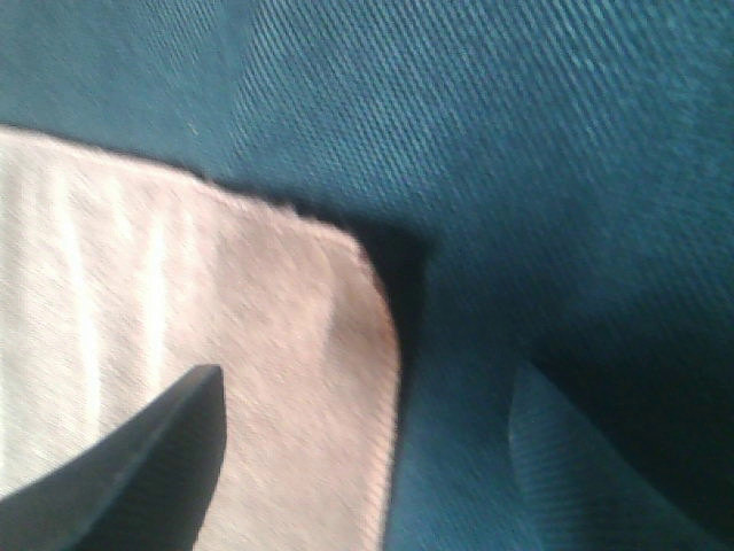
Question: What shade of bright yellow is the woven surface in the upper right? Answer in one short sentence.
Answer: It isn't yellow; it's dark blue-teal.

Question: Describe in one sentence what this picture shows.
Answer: A close-up of a pale pinkish cloth with lighter stripes lying on dark blue-teal woven fabric, with two dark, blurry gripper tips at the bottom.

Question: What's the depth to point (x=46, y=223)? I need it in cm. Round it. Leave out the unit.
Answer: 18

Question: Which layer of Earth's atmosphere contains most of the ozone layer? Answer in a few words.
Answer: The stratosphere

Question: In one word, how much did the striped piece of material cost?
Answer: Unknown

